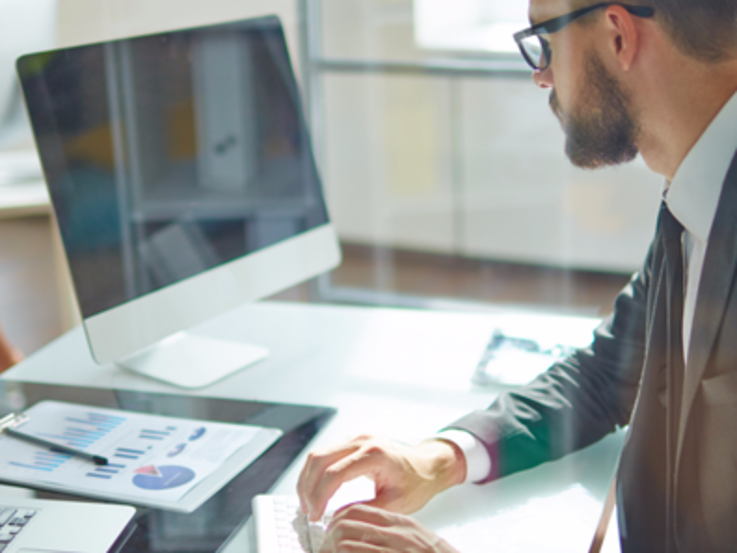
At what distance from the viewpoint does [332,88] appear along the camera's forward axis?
13.1 feet

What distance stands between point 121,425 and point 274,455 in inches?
7.6

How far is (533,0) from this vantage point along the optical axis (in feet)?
3.78

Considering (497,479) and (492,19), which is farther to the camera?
(492,19)

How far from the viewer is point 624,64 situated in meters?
1.08

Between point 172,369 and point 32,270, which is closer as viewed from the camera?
point 172,369

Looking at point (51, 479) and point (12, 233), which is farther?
point (12, 233)

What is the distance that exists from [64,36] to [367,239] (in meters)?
1.29

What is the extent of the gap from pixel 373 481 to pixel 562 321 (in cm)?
62

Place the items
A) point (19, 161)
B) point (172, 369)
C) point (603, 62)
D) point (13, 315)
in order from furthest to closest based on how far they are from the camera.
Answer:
point (13, 315), point (19, 161), point (172, 369), point (603, 62)

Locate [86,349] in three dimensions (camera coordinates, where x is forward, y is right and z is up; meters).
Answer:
(1.61, -0.40, -0.10)

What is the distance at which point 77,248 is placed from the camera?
1.31 meters

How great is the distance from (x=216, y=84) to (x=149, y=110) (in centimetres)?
12

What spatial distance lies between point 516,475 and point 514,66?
105 inches

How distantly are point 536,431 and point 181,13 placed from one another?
276 cm

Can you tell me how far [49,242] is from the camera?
12.7 ft

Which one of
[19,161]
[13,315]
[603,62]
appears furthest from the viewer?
[13,315]

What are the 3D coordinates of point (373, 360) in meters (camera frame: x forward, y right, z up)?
(1.52, 0.01, -0.11)

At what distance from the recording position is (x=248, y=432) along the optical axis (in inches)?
50.6

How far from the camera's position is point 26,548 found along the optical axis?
102 cm

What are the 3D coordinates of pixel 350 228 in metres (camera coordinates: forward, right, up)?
(4.22, -0.07, 0.18)

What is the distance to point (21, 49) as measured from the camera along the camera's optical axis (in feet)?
8.18

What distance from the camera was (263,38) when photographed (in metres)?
1.54
